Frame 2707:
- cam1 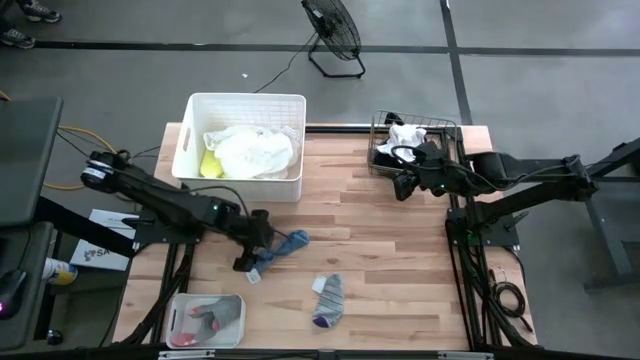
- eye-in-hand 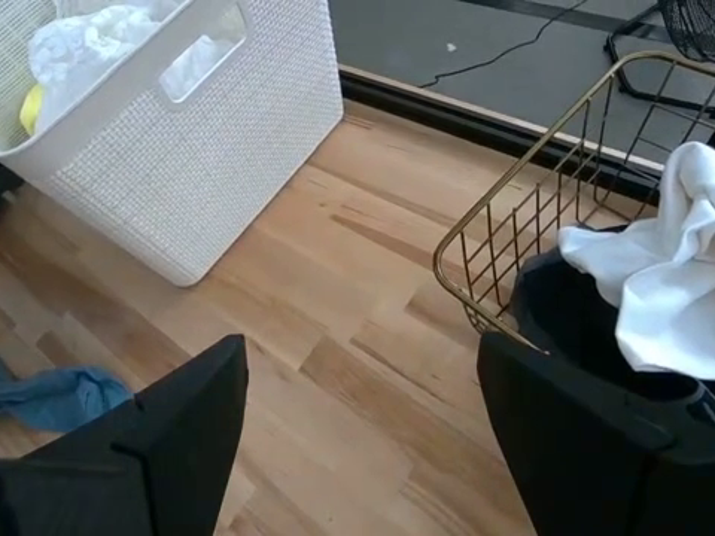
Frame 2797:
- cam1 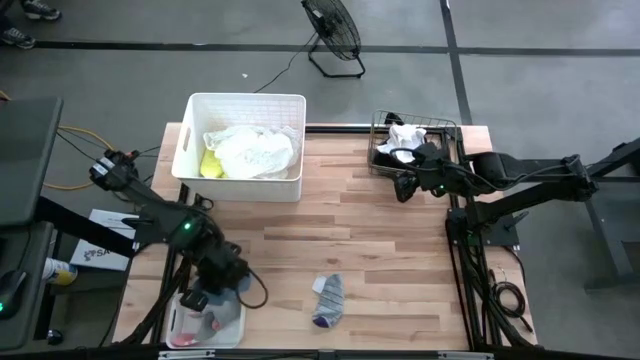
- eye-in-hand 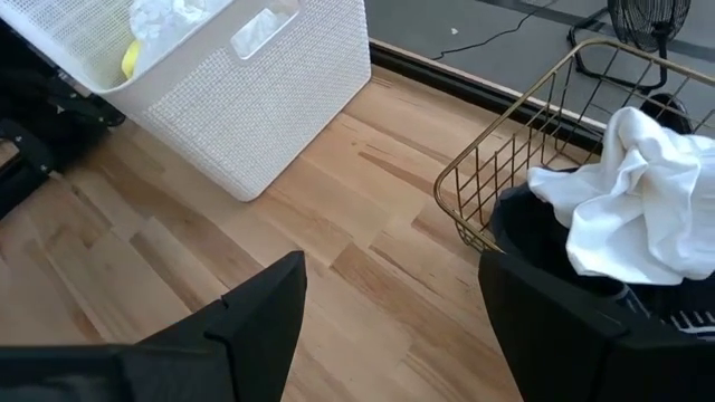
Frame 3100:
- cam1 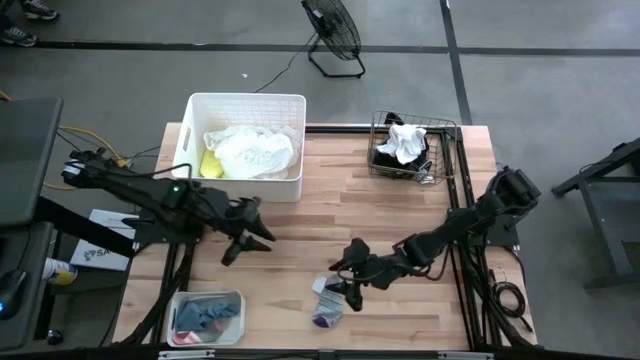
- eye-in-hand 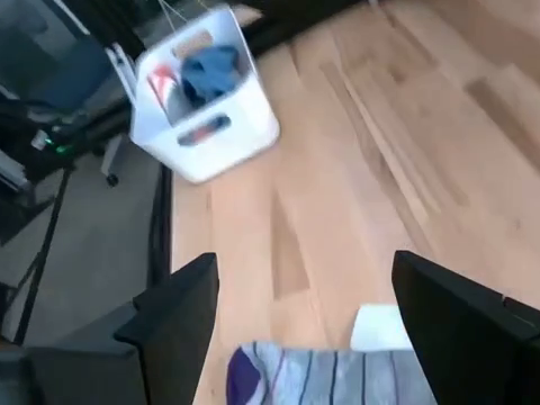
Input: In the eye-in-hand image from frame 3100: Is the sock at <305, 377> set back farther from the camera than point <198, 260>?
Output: Yes.
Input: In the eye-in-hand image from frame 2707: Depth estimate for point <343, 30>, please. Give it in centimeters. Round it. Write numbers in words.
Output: One hundred ninety-six centimetres.
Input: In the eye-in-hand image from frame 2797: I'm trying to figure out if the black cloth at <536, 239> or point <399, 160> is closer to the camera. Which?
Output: The black cloth at <536, 239>.
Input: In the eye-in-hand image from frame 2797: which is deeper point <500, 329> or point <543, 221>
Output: Point <543, 221>.
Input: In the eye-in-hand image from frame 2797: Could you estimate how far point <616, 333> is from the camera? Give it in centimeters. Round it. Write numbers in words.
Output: Six centimetres.
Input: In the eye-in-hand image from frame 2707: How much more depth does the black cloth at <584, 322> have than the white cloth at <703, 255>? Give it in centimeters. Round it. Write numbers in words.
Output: Six centimetres.
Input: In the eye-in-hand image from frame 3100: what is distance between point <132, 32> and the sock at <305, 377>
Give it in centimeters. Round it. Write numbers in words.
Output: Forty-six centimetres.
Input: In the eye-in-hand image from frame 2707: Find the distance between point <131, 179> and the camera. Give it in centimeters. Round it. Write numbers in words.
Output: Thirty-three centimetres.
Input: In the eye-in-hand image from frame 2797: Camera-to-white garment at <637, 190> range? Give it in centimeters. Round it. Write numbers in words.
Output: Twenty-six centimetres.
